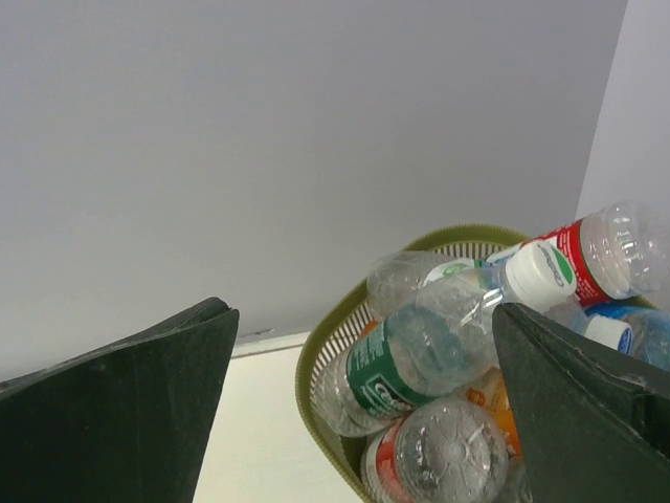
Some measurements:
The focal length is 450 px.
the depth at the bottle at (x=433, y=460) (centimetres)? Digits only.

25.4

How far must the arm move sideways so the gripper is aligned with the bottle at (x=433, y=460) (centimetres)? Digits only. Use signs: + is left.

-3.8

